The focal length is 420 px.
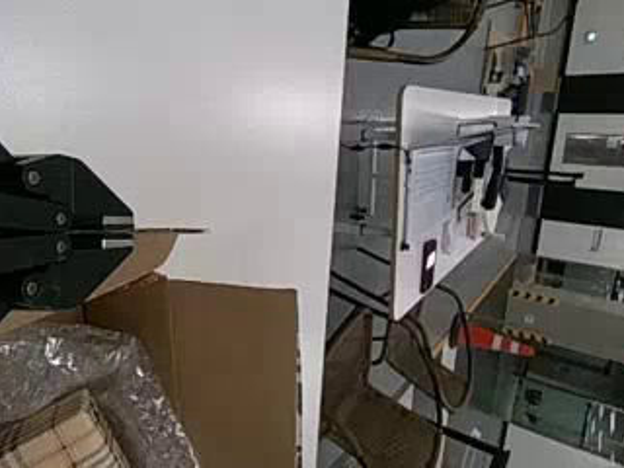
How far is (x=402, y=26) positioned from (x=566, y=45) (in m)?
8.989

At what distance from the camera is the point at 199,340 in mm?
238

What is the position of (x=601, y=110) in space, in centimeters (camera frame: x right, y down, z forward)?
(558.7, -239.8, 818.8)

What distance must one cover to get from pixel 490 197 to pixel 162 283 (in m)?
1.292

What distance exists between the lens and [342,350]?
1.507 meters

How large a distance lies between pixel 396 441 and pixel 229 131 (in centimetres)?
155.2

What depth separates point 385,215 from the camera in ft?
8.631

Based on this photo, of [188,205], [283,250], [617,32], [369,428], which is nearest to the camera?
[188,205]

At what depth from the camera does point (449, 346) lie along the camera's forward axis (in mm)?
4536

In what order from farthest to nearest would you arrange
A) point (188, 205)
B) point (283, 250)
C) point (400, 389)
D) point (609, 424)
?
point (609, 424) → point (400, 389) → point (283, 250) → point (188, 205)

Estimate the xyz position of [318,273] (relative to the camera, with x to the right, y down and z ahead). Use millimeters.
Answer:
(9, 52, 554)

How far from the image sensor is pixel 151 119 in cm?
31.9

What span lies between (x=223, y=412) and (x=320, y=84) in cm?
37.7

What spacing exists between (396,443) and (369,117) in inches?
63.92

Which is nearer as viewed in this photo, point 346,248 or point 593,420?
point 346,248

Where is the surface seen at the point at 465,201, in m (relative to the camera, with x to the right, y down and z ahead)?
(0.462, -0.098, 1.285)

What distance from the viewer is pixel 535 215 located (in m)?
8.994

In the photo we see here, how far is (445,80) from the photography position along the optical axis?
325.9 centimetres

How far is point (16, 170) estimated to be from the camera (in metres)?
0.107

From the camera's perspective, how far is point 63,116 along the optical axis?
0.267 m

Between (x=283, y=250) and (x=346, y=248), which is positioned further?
(x=346, y=248)

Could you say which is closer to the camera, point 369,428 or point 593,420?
point 369,428

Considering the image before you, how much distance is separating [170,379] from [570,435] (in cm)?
1119.2
